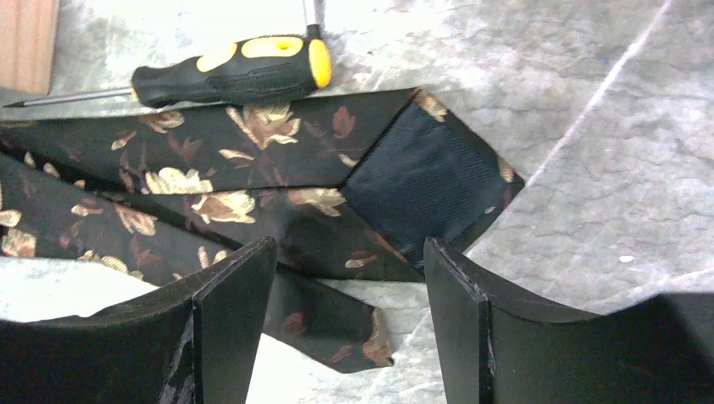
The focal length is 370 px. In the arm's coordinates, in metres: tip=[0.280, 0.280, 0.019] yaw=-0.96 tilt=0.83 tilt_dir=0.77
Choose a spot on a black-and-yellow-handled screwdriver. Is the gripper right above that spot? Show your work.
Black-and-yellow-handled screwdriver: at (271, 69)
Going straight down, the gripper lands at: (350, 245)
Offset right in the picture ≈ -0.025 m
Offset up in the picture ≈ 0.067 m
Picture right, in the arm's axes = (cos(yaw), sin(yaw)) = (cos(-0.96), sin(-0.96)) = (0.574, -0.819)
Picture up, in the arm's axes = (-sin(yaw), cos(yaw)) = (0.819, 0.574)
Move = offset right · picture right + offset up · picture up = -0.025 · (0.574, -0.819) + 0.067 · (0.819, 0.574) = (0.041, 0.059) m
Goal = tip + move = (0.280, 0.280) + (0.041, 0.059) = (0.321, 0.339) m
Distance to move = √(0.041² + 0.059²) = 0.072 m
Lined up (within 0.02 m)? 0.072 ≥ 0.02, so no
